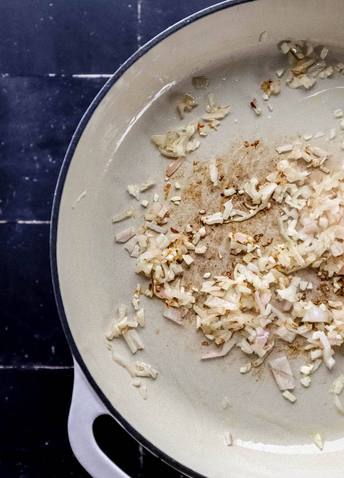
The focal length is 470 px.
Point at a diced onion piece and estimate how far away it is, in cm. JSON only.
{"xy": [282, 373], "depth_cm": 31.1}
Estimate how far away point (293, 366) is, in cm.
31.2
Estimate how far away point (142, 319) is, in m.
0.317
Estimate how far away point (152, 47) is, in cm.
29.4
